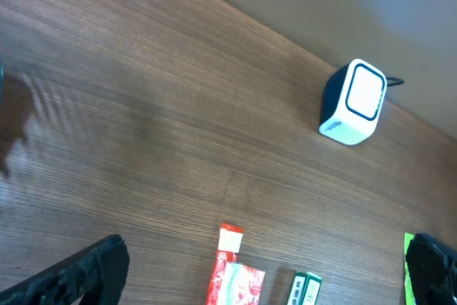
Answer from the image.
Lining the jaws up with the small green box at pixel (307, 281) requires a translation of 51 millimeters to the right and 247 millimeters down.
Counting only the direction the gripper points, the small green box is ahead of the jaw tips by 184 millimeters.
